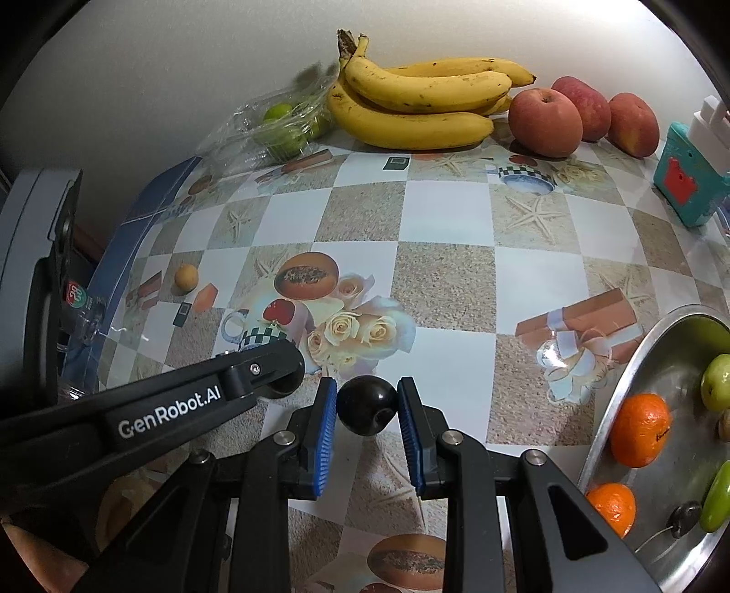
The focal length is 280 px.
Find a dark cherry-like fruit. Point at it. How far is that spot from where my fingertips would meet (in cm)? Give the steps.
Where the fingertips would meet: pixel (366, 390), depth ≈ 12.9 cm
Dark cherry-like fruit: pixel (366, 400), depth ≈ 11.5 cm
Ahead = object depth - fingertip depth = 11.5 - 12.9 = -1.4 cm
Right of the fingertips ≈ 0.0 cm
Down from the fingertips ≈ 0.0 cm
Straight-line distance = √(ahead² + right² + down²) = √((-1.4)² + 0.0² + 0.0²) = 1.4 cm
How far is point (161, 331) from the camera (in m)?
0.231
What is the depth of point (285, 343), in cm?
14.8
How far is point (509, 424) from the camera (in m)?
0.126
